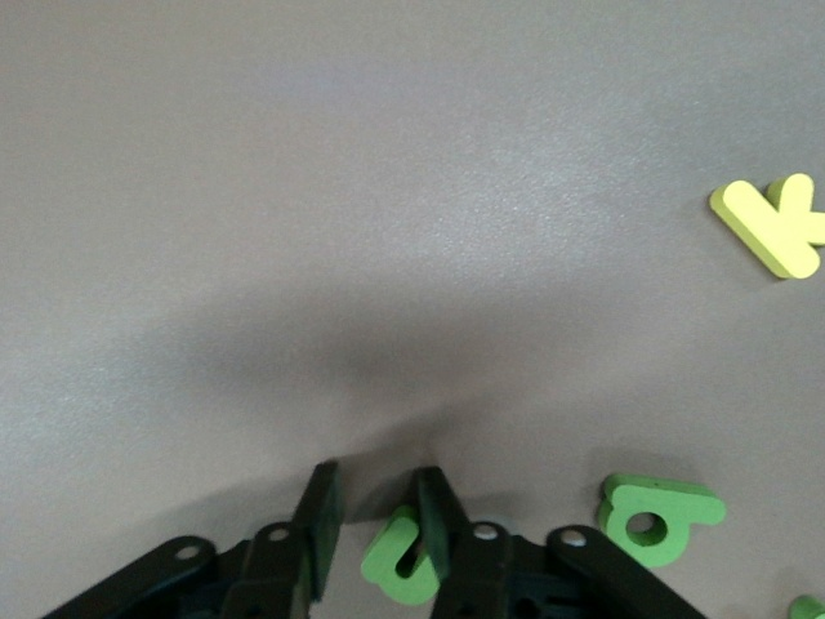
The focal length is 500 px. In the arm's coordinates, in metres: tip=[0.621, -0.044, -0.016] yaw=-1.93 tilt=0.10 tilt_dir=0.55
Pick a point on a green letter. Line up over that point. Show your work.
Green letter: at (402, 562)
Where the gripper would land: (382, 493)
Gap right in the picture ≈ 0.008 m
Gap up in the picture ≈ -0.016 m
Picture right, in the arm's axes = (cos(yaw), sin(yaw)) = (cos(-1.93), sin(-1.93)) = (-0.352, -0.936)
Picture up, in the arm's axes = (-sin(yaw), cos(yaw)) = (0.936, -0.352)
Move = gap right · picture right + gap up · picture up = 0.008 · (-0.352, -0.936) + (-0.016) · (0.936, -0.352) = (-0.018, -0.002) m
New position = tip + move = (0.621, -0.044) + (-0.018, -0.002) = (0.603, -0.046) m
Distance to move = √((-0.018)² + (-0.002)²) = 0.018 m
Lined up before moving (within 0.02 m)? 0.018 < 0.02, so yes
